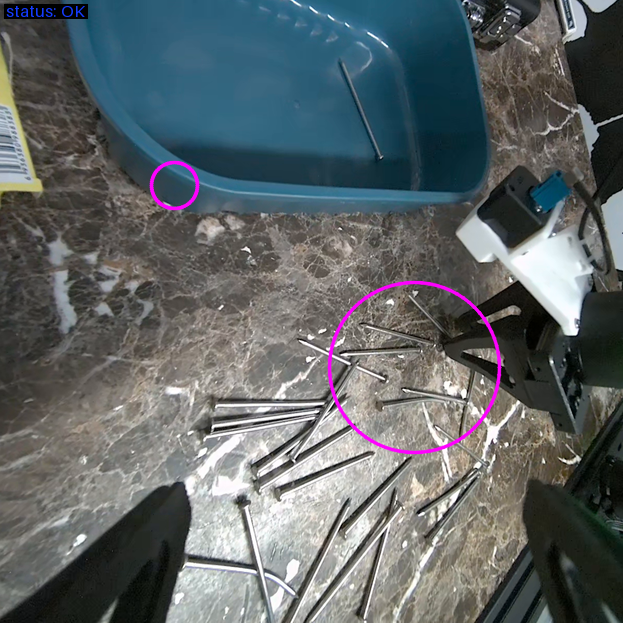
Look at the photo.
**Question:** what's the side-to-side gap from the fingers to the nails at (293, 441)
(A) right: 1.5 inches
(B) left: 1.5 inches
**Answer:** (B)

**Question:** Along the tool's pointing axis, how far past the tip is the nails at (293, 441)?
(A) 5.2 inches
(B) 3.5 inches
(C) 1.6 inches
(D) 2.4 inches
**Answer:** (B)

